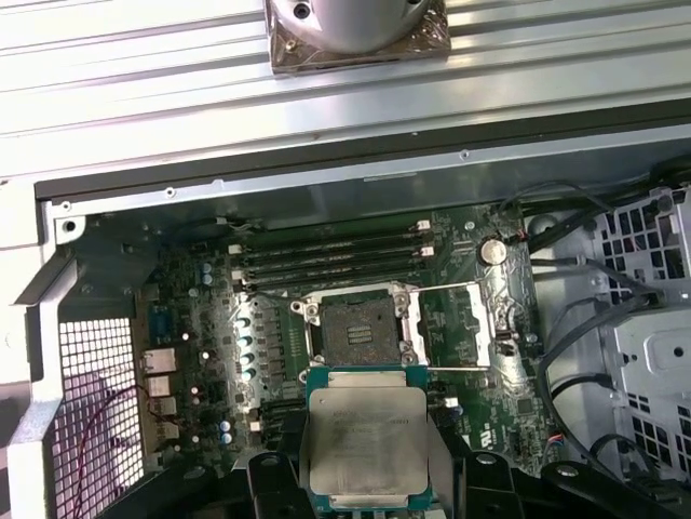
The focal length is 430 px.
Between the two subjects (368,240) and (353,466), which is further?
(368,240)

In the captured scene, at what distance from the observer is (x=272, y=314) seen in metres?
0.34

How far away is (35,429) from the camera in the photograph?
196mm

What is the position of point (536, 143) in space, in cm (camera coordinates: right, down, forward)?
(9.0, -5.6, 19.7)

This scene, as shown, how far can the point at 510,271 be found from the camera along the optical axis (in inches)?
13.40

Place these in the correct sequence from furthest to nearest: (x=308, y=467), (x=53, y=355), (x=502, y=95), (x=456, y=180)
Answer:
(x=502, y=95) > (x=456, y=180) > (x=53, y=355) > (x=308, y=467)

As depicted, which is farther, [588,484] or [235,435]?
[235,435]

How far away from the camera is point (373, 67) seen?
1.246 ft

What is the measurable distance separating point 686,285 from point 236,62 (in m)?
0.38

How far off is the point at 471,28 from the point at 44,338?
1.308 feet

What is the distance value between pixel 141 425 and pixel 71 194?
0.18 metres

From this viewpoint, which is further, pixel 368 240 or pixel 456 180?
pixel 368 240

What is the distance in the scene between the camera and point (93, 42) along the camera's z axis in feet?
1.25

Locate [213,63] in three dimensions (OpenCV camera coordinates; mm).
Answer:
(-116, -180, 381)

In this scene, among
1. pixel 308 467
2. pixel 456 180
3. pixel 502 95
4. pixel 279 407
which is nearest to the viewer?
pixel 308 467

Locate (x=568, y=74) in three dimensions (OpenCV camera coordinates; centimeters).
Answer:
(19.5, -16.4, 36.7)

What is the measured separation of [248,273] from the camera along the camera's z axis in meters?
0.34

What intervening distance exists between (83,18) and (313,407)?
41.8cm

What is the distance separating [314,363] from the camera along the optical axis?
33.2 centimetres

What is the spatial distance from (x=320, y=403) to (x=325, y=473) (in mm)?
25

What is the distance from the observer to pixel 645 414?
319mm

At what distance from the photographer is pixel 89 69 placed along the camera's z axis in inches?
14.93

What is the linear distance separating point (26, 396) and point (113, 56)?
0.31 metres
